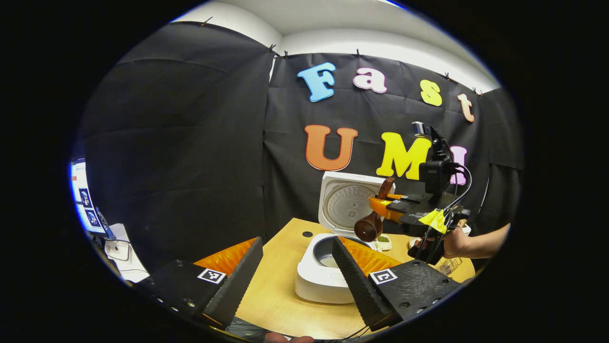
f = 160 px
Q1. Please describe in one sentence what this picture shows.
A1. A fisheye view shows gripper jaws in front of a wooden table bearing a white appliance with its lid open, while a hand at the right holds a second gripper device before a black curtain decorated with colourful letters.

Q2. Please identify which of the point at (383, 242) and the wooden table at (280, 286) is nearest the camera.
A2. The wooden table.

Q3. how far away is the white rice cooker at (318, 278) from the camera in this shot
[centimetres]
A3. 26.2cm.

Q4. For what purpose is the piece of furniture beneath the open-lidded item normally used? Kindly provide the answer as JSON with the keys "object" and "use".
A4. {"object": "table", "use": "supporting items on a flat surface"}

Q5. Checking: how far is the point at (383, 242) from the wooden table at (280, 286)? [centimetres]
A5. 53.1cm.

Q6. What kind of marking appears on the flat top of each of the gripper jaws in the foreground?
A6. Each jaw bears a square black-and-white fiducial marker.

